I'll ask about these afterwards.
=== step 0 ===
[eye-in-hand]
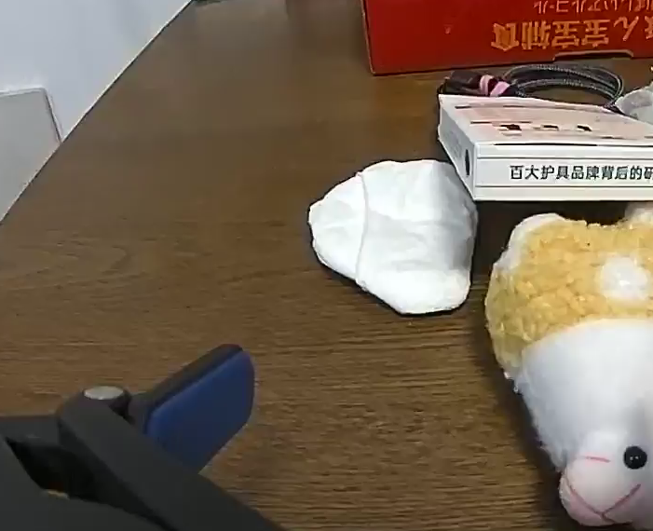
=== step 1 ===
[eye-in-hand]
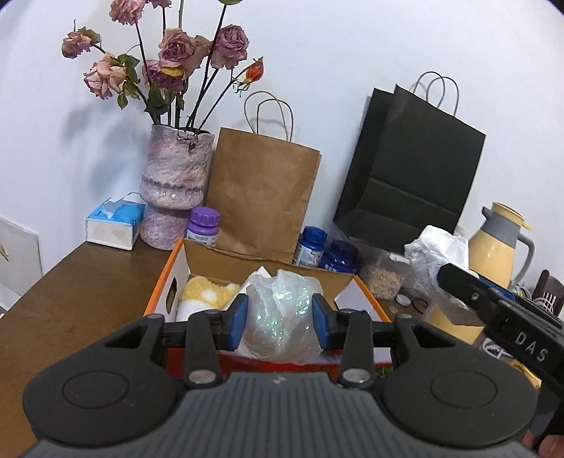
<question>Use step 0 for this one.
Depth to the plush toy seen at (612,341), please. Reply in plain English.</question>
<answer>From the lens, the plush toy seen at (612,341) is about 199 mm away.</answer>
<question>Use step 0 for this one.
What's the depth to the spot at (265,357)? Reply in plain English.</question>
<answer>From where the picture was taken, the spot at (265,357) is about 294 mm away.</answer>
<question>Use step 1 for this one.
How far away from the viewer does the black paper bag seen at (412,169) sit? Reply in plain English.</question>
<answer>The range from the camera to the black paper bag seen at (412,169) is 476 mm.</answer>
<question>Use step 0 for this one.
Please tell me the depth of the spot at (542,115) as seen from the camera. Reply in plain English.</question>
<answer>The z-distance from the camera to the spot at (542,115) is 299 mm.</answer>
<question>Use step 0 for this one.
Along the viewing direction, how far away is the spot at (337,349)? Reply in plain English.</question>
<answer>From the lens, the spot at (337,349) is about 290 mm away.</answer>
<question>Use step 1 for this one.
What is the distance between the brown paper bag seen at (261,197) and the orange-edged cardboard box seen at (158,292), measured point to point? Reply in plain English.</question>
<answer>Straight-line distance, the brown paper bag seen at (261,197) to the orange-edged cardboard box seen at (158,292): 293 mm.</answer>
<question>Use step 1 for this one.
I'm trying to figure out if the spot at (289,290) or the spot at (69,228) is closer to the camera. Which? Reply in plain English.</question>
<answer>Looking at the spot at (289,290) and the spot at (69,228), the camera sits closer to the spot at (289,290).</answer>
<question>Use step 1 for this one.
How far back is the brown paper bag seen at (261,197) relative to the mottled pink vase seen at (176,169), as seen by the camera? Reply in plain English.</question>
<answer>Along the optical axis, the brown paper bag seen at (261,197) is offset behind the mottled pink vase seen at (176,169) by 80 mm.</answer>
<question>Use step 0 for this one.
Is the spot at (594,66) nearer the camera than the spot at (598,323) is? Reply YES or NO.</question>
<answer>NO.</answer>
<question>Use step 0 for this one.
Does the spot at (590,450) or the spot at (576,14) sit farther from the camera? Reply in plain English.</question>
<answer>Of the spot at (590,450) and the spot at (576,14), the more remote from the camera is the spot at (576,14).</answer>
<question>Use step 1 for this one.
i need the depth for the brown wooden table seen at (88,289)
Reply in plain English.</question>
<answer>The brown wooden table seen at (88,289) is at a depth of 319 mm.</answer>
